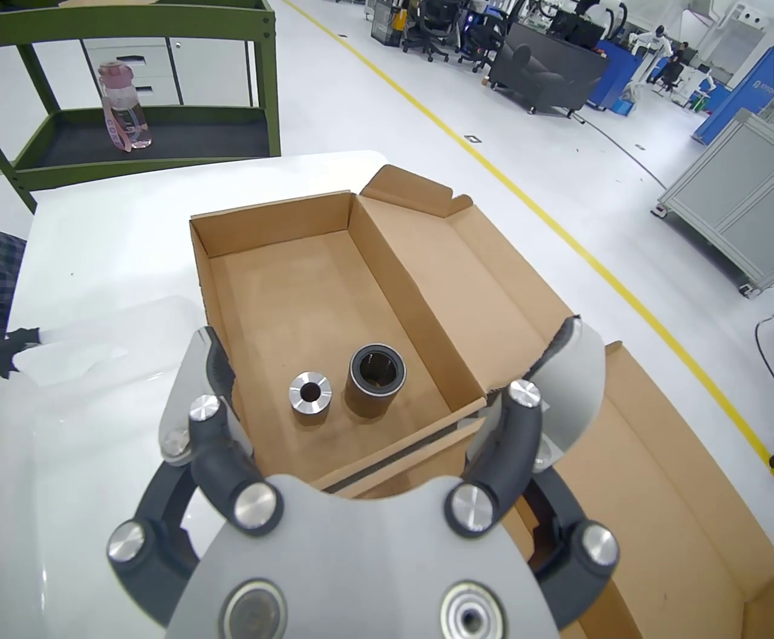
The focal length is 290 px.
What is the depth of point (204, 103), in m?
1.55
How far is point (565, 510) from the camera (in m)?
0.07
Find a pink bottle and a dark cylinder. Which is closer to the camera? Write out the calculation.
Pink bottle: pixel (124, 118), depth ≈ 73.4 cm
Dark cylinder: pixel (377, 369), depth ≈ 28.2 cm
Comparison: 28.2 < 73.4
Closer to the camera: dark cylinder
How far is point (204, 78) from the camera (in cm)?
146.4
